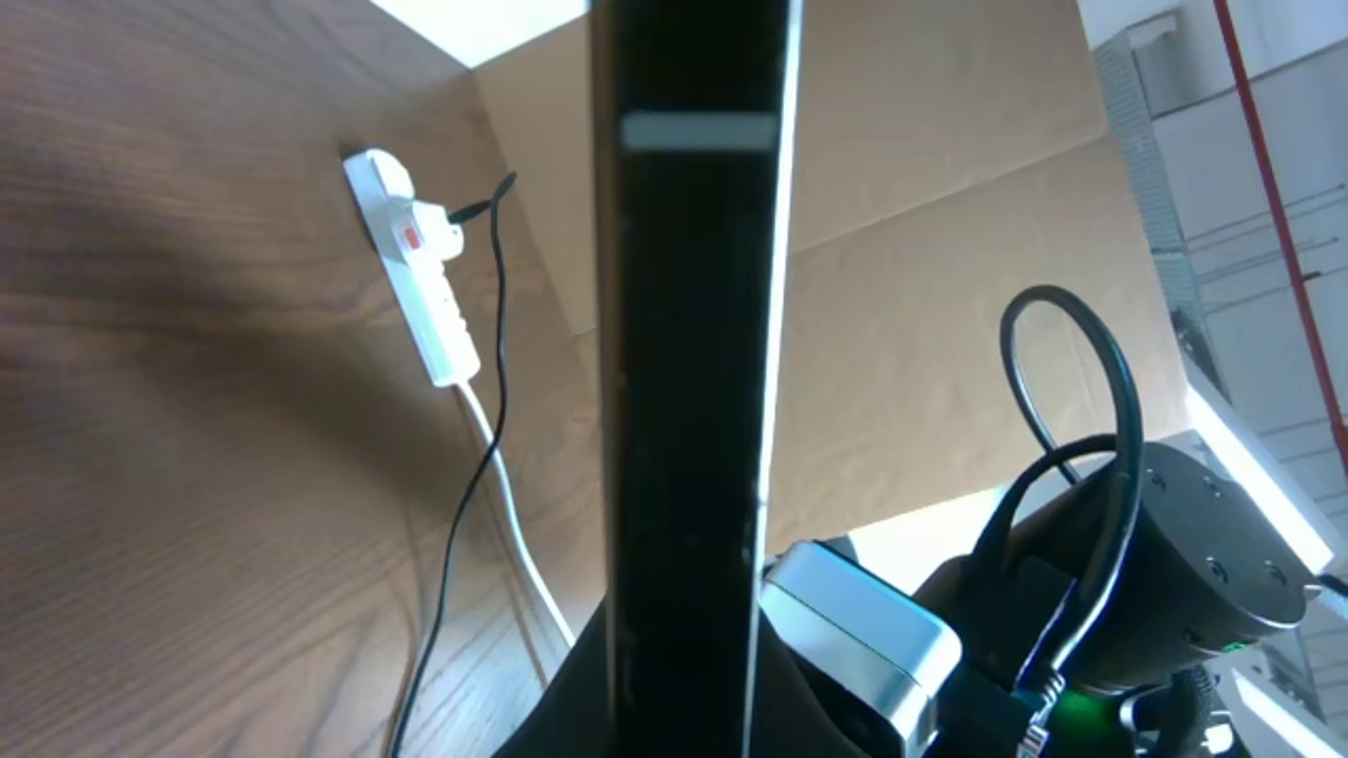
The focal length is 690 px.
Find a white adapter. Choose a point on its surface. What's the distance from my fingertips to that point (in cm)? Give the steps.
Where the fingertips would meet: at (672, 621), depth ≈ 9.5 cm
White adapter: at (418, 241), depth ≈ 55.2 cm
Forward = object depth - fingertip depth = 55.2 - 9.5 = 45.7 cm
Right of the fingertips ≈ -21.0 cm
Down from the fingertips ≈ -14.6 cm
Total distance = sqrt(forward^2 + right^2 + down^2) = sqrt(45.7^2 + (-21.0)^2 + (-14.6)^2) = 52.4 cm
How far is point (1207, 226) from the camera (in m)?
2.552
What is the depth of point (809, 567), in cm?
15.7
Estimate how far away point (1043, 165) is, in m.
0.848
